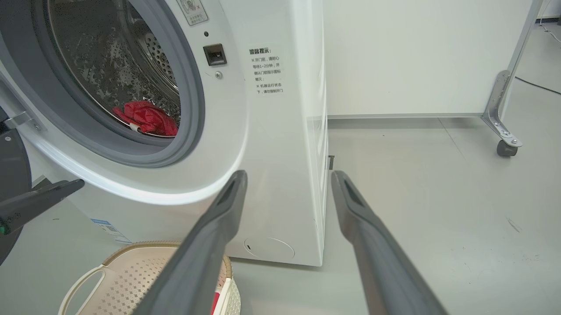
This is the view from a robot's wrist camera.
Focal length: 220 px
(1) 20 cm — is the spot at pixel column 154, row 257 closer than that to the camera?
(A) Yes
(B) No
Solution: B
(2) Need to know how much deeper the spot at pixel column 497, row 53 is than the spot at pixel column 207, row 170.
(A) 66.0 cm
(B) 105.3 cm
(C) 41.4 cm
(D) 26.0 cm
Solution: D
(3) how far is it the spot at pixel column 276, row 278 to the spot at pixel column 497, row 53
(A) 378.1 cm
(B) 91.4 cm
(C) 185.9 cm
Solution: B
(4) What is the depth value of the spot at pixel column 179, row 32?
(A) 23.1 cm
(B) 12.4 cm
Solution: A
